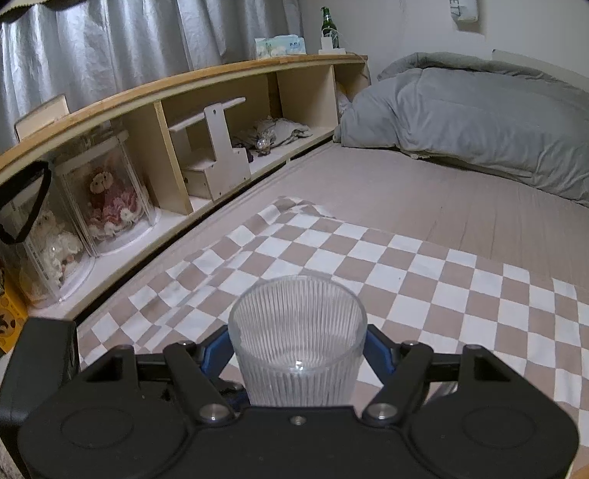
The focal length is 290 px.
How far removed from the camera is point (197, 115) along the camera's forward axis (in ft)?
1.759

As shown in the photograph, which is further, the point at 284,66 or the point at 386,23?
the point at 386,23

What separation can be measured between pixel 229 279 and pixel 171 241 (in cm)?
26.9

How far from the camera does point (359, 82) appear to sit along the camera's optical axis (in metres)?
1.159

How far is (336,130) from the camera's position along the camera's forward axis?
0.923 metres

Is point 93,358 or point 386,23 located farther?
point 386,23

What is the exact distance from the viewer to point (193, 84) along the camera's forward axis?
1.622ft

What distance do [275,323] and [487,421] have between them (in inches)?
4.52

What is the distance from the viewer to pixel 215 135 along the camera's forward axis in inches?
22.62

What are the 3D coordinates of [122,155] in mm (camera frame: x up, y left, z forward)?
(172, 340, 478)

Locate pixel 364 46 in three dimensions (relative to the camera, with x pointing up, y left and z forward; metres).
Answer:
(0.885, -0.309, 1.068)

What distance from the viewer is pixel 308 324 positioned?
0.481 feet

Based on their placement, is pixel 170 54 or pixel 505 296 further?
pixel 170 54

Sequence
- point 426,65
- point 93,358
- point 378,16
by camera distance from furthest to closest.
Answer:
point 378,16
point 426,65
point 93,358

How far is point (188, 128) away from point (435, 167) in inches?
27.98

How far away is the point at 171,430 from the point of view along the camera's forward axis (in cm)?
4.4

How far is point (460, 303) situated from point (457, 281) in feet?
0.108

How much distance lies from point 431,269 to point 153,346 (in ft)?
1.129

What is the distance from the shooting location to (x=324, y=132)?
0.972 metres

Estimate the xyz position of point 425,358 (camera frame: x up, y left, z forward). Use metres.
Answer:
(-0.037, -0.041, 0.078)

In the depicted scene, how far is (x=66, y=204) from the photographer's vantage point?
0.437 m

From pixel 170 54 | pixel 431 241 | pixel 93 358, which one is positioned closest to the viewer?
pixel 93 358

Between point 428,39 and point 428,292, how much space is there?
3.808 ft
